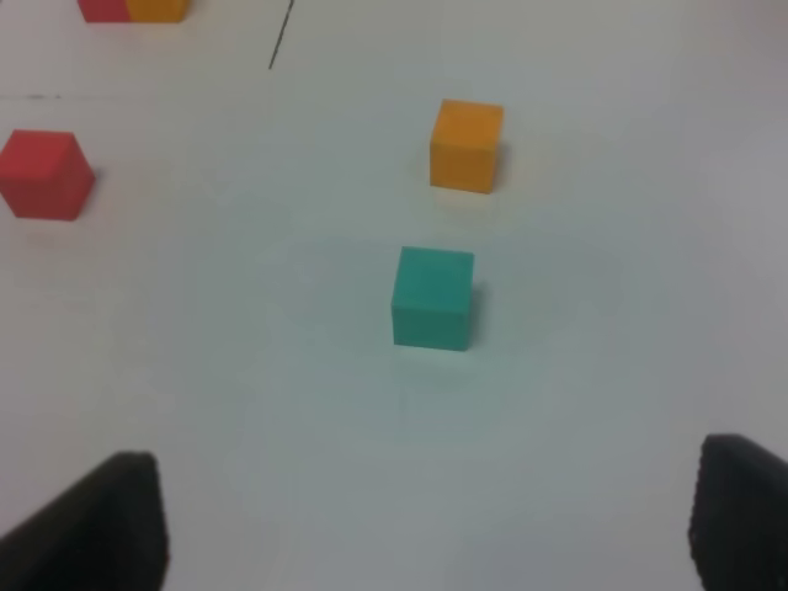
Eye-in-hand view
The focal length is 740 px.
What's the loose orange block near (467, 144)'s width? I need it in cm.
Answer: The true width of the loose orange block near (467, 144) is 4.1 centimeters.
Depth estimate for the loose green block near (432, 299), please. I need it in cm.
Answer: The range from the camera to the loose green block near (432, 299) is 38.7 centimeters.
How wide does the loose green block near (432, 299) measure? I need it in cm.
Answer: The loose green block near (432, 299) is roughly 4.2 centimeters across.
How far is the loose orange block near (467, 144) away from the loose green block near (432, 299)? I need it in cm.
Answer: The actual distance between the loose orange block near (467, 144) and the loose green block near (432, 299) is close to 12.0 centimeters.
Along the viewing direction, how far away is the loose orange block near (467, 144)? I need it in cm.
Answer: Looking through the camera, the loose orange block near (467, 144) is about 45.6 centimeters away.
